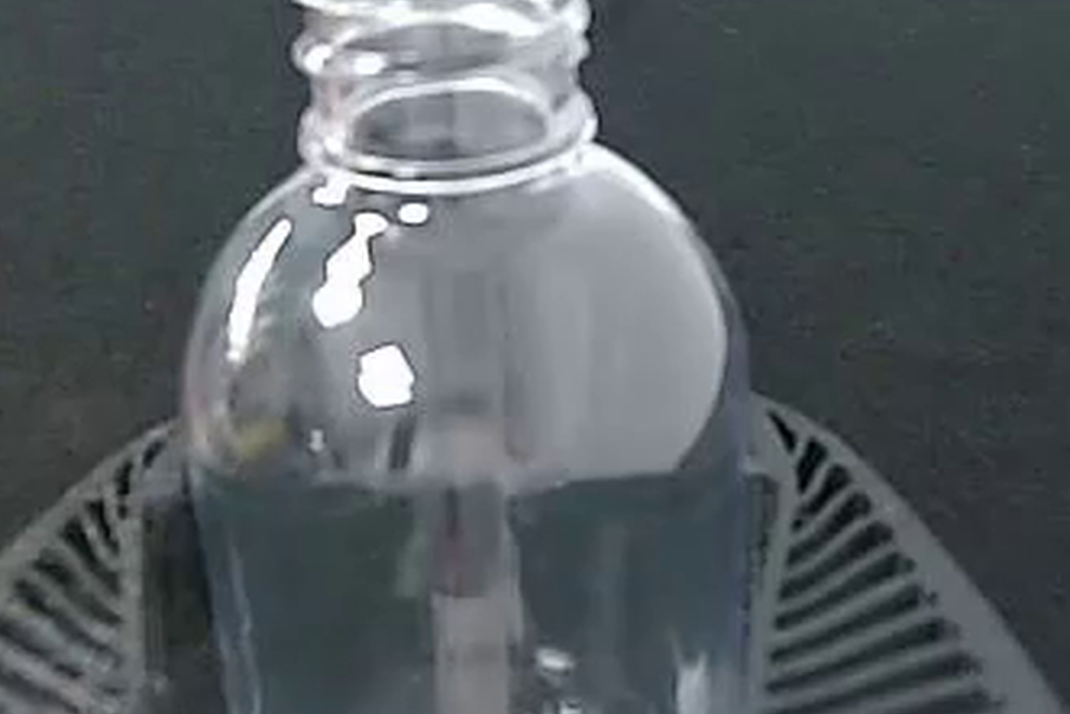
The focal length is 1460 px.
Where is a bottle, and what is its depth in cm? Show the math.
Position in the image: (463, 379)
Edges: (192, 455), (745, 455)
Size in the image = 745 - 192 = 553 px
Actual size ~ 4.1 cm
Depth = focal length * actual size / size in the image = 1460 * 4.1 / 553 = 10.8 cm
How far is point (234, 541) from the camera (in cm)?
10.9
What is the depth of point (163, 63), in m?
0.389
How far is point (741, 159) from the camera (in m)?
0.343
